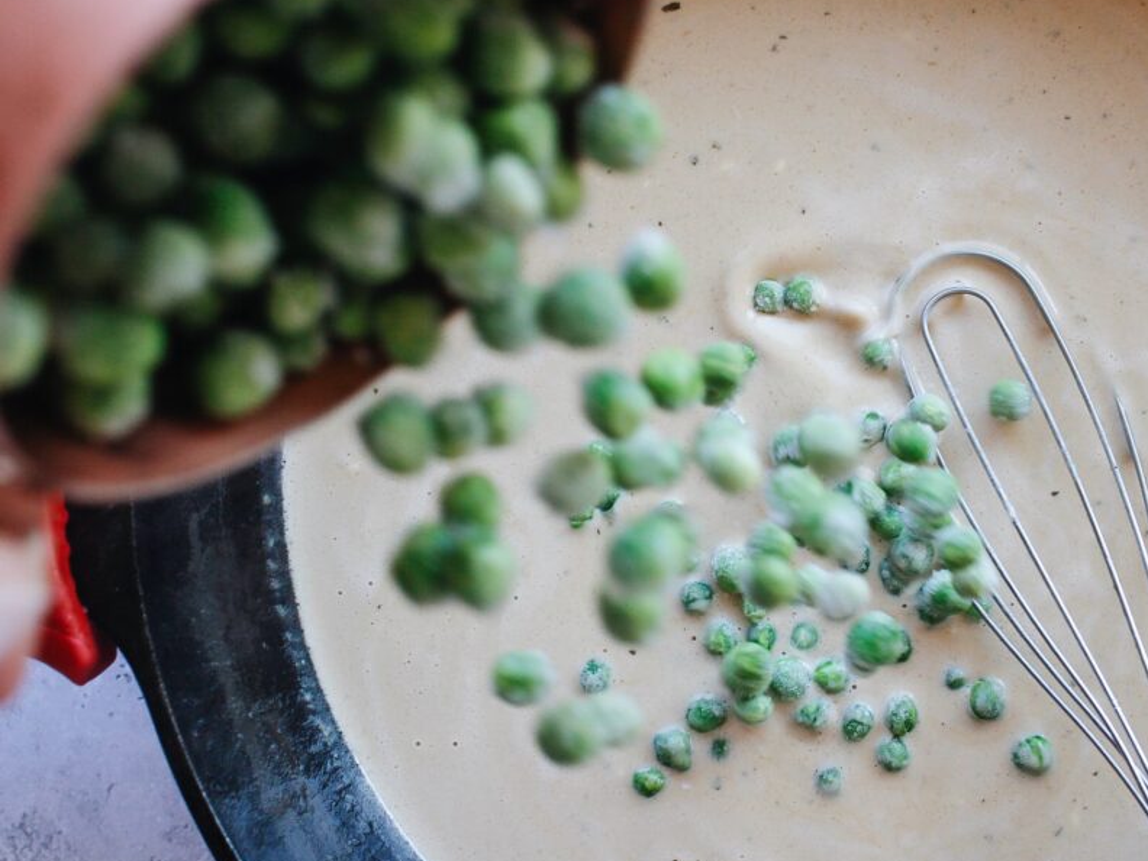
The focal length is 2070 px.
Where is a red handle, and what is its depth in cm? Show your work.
Location: (68, 613)
Opposite edges: (51, 497), (80, 683)
Span in the image = sqrt((80 - 51)**2 + (683 - 497)**2) = 188 px
Physical span ~ 3.9 cm
Depth = focal length * physical span / span in the image = 2070 * 3.9 / 188 = 42.9 cm
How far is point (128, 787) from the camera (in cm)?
52.0
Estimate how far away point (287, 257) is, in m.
0.31
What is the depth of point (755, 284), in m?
0.47
